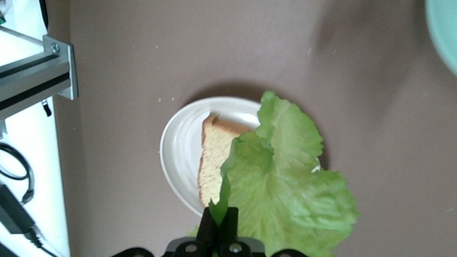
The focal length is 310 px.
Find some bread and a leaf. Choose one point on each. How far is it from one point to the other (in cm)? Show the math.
Bread: at (213, 153), depth ~ 34.3 cm
Leaf: at (292, 189), depth ~ 20.9 cm
Offset in the image plane ~ 6.7 cm
Depth offset = 34.3 - 20.9 = 13.4 cm
Distance = sqrt(offset in the image plane**2 + depth offset**2) = sqrt(6.7**2 + 13.4**2) = 15.0 cm
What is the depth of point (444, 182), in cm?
31.5
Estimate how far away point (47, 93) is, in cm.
36.3
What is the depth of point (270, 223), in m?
0.195
